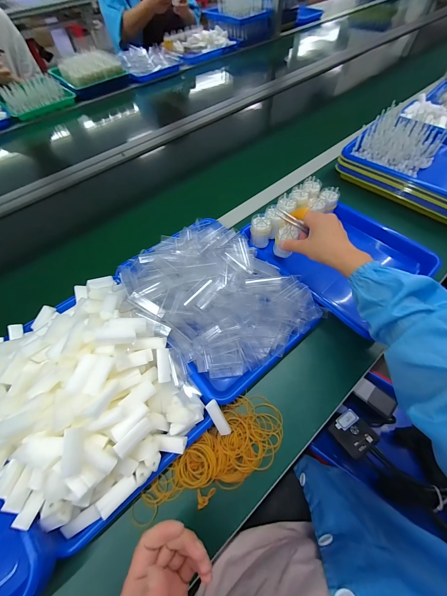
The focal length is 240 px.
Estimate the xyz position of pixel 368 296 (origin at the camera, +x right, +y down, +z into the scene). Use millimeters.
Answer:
(194, -2, 326)

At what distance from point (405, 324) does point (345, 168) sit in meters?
0.533

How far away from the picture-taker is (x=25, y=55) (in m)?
1.178

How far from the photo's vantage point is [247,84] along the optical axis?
1632 millimetres

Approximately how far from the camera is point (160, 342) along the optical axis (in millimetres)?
339

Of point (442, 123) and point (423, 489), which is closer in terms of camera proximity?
point (423, 489)

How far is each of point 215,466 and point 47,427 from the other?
0.209m

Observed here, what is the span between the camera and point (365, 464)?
533 mm

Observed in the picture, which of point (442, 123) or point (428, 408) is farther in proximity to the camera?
point (442, 123)

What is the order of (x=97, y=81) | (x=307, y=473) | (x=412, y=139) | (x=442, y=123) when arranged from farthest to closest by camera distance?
1. (x=97, y=81)
2. (x=442, y=123)
3. (x=412, y=139)
4. (x=307, y=473)

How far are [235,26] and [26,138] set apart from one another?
1289mm

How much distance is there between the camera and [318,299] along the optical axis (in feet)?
1.436

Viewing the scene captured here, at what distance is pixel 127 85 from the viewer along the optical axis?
3.656 feet

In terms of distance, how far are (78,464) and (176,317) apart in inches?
7.96

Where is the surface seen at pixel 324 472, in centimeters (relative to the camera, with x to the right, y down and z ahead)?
(18.7, 32.3, 45.0)

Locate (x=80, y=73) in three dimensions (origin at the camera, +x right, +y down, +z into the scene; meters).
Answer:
(-0.581, -0.911, 0.989)

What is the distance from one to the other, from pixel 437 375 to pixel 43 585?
471 millimetres

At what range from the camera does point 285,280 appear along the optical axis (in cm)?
41.6

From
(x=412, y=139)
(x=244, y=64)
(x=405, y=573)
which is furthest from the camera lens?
(x=244, y=64)

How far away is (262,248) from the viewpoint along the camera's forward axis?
526 mm

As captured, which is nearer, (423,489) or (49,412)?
(49,412)

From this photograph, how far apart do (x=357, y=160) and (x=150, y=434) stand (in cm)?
74.9

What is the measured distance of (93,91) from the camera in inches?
41.31
